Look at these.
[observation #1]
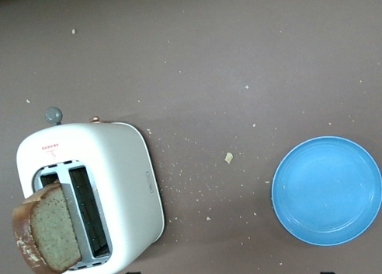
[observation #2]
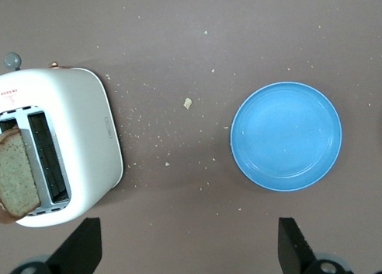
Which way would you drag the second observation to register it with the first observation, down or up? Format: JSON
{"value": "down"}
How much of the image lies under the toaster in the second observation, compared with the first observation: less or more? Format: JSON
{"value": "more"}
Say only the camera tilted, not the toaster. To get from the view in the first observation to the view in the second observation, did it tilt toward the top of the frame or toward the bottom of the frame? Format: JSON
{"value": "toward the bottom of the frame"}
